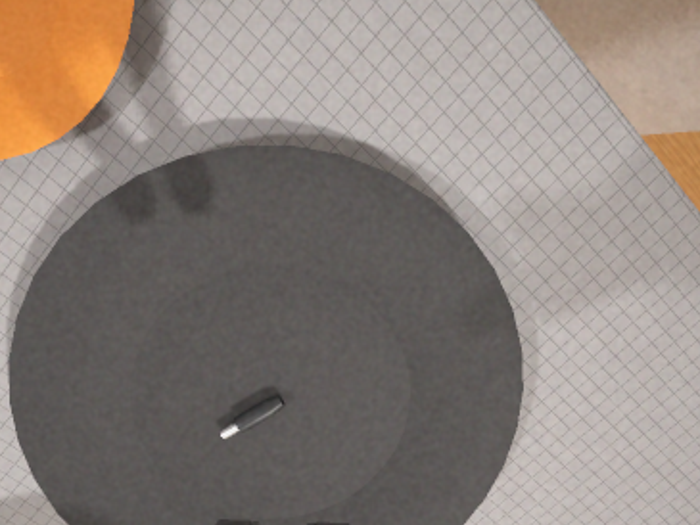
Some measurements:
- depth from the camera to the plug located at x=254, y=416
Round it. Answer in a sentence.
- It's 0.23 m away.
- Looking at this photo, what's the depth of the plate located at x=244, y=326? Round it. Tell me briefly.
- 0.23 m, roughly.
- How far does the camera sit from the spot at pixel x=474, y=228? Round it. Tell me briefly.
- 0.24 m.
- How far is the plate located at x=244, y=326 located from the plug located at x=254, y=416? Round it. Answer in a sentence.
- I'd say 0.05 m.
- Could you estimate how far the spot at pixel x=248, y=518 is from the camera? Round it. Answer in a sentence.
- The camera is 0.25 m from the spot at pixel x=248, y=518.
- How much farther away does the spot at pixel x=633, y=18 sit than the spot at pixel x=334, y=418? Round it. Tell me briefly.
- Looks like 0.45 m.
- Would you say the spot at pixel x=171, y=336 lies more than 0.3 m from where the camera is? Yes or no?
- no
